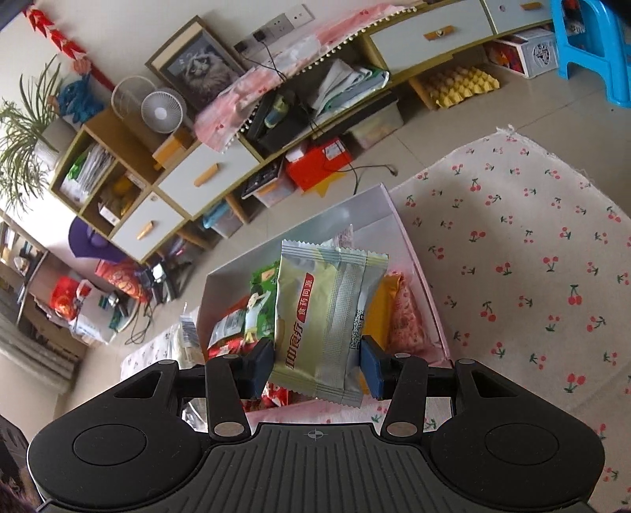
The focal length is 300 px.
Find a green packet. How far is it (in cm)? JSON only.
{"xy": [327, 287], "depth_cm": 14.1}
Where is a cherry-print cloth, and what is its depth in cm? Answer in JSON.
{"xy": [524, 251], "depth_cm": 20.1}
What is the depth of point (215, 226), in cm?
116.7
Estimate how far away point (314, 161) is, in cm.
98.6
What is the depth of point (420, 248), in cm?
26.8
